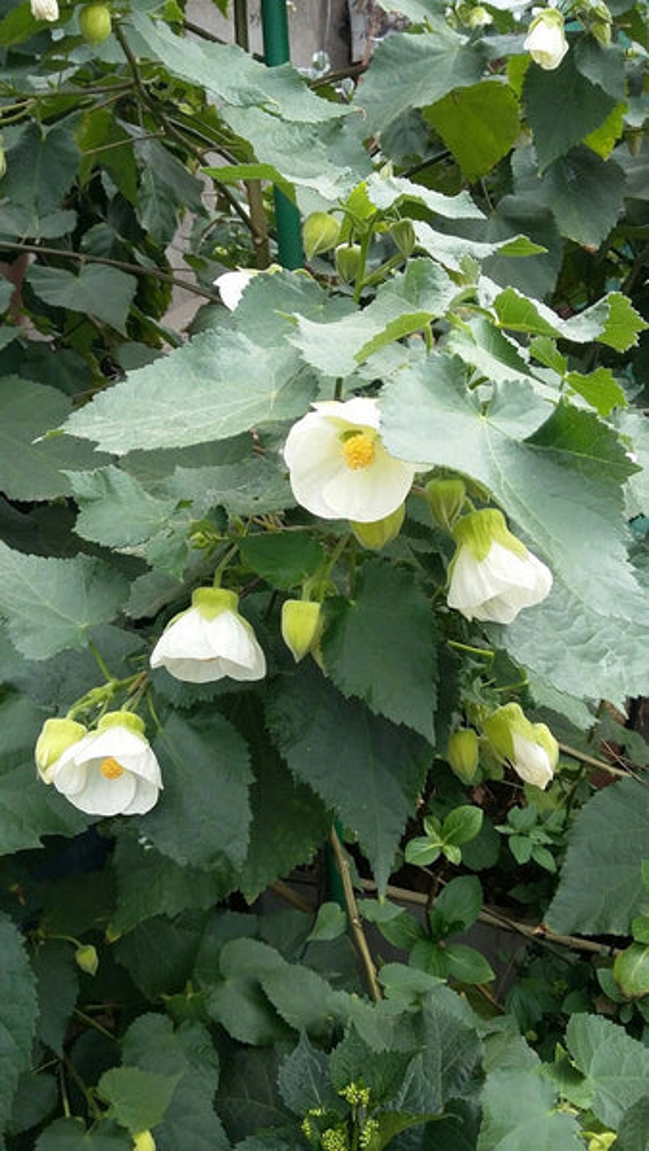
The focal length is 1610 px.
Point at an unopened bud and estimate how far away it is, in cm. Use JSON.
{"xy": [56, 743], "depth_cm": 72.5}
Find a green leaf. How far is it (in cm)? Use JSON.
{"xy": [525, 469], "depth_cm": 61.2}
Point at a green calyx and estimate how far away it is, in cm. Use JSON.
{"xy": [486, 534], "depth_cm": 66.6}
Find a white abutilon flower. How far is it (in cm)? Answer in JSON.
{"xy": [344, 463], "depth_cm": 67.3}
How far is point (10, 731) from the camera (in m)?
0.83
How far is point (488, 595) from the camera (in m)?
0.66
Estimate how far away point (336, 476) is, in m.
0.67
